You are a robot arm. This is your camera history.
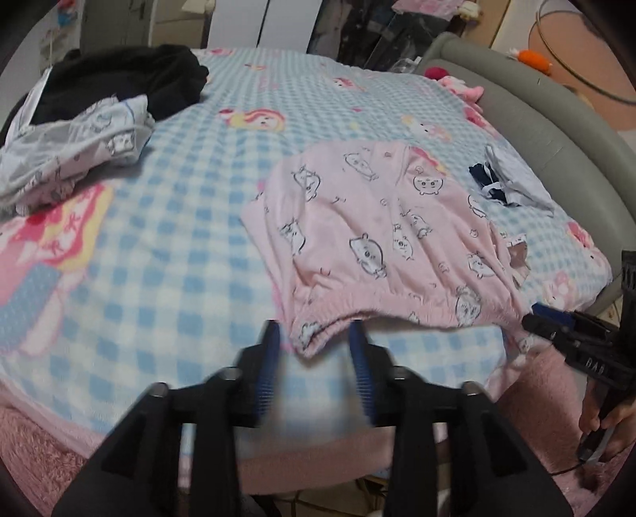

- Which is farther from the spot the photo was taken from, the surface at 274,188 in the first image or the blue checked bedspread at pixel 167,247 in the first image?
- The surface at 274,188 in the first image
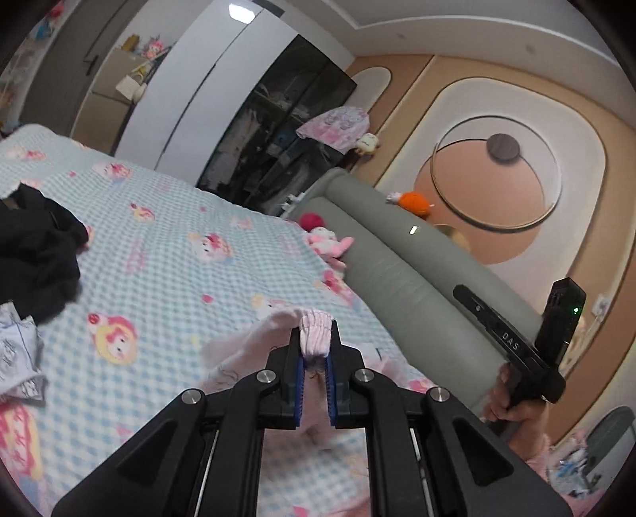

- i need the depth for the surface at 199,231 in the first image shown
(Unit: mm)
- 179 millimetres
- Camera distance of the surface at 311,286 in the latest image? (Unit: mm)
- 906 millimetres
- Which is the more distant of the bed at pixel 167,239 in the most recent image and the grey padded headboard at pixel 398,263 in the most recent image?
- The grey padded headboard
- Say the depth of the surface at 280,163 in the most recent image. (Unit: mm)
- 2078 millimetres
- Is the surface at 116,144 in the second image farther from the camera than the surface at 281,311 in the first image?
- Yes
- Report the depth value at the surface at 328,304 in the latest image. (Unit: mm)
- 860 millimetres
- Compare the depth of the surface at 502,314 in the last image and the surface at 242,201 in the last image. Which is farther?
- The surface at 242,201 in the last image
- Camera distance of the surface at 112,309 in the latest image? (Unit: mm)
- 392 millimetres
